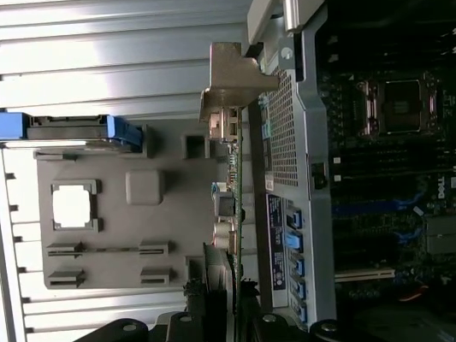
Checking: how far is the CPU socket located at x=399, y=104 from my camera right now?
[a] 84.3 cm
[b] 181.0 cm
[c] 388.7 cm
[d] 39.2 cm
d
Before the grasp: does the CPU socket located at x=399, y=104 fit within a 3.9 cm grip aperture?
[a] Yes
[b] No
b
